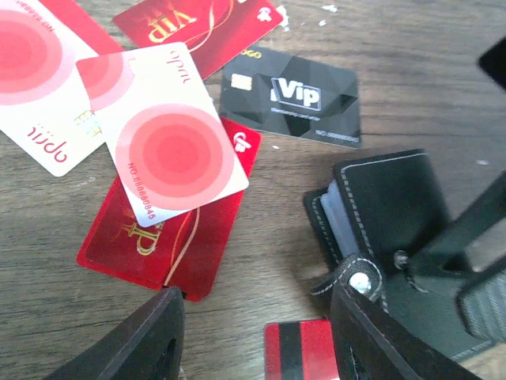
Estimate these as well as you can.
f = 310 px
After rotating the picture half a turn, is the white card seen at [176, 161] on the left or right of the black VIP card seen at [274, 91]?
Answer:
right
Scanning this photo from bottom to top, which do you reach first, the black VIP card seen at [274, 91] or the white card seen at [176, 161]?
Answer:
the white card
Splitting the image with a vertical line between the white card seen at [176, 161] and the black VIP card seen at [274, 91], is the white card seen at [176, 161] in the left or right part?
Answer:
left
